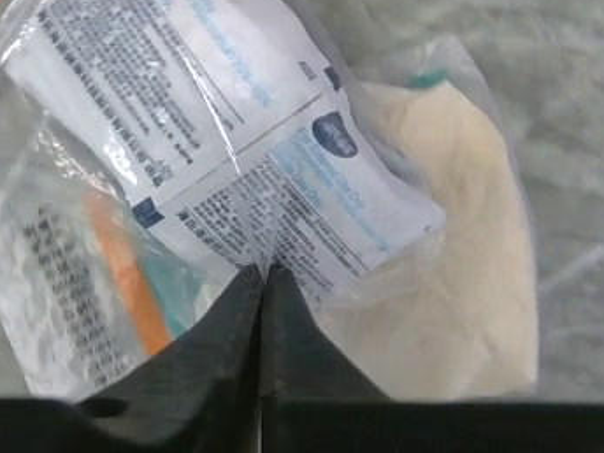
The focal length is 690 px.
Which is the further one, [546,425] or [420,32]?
[420,32]

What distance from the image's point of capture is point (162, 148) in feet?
0.44

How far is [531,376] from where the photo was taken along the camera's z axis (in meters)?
0.18

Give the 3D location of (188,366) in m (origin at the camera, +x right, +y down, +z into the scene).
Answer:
(-0.015, 0.018, 0.090)

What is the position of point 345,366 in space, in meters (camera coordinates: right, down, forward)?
(0.006, 0.018, 0.092)

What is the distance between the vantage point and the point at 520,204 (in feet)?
0.54

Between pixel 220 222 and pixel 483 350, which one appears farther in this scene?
pixel 483 350

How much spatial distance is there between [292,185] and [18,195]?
6.8 cm

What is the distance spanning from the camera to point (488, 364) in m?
0.17

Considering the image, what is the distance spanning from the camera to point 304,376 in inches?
3.41

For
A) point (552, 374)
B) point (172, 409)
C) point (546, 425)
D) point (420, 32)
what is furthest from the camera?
point (552, 374)

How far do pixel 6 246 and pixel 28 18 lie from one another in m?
0.06

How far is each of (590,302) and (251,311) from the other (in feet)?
0.36

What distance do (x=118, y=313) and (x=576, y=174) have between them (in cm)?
11.8

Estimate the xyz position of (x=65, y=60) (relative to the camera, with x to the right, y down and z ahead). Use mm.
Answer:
(-46, -33, 133)

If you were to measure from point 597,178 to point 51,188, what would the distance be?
0.13 m

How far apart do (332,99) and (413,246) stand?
0.04 metres

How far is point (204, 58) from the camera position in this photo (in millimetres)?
127

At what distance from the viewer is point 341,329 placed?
0.564 feet

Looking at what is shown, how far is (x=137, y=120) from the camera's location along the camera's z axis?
0.435 ft

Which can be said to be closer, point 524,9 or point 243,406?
point 243,406

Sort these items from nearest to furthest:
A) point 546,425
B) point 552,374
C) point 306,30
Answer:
point 546,425 < point 306,30 < point 552,374

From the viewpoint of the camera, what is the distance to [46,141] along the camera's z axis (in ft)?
0.51
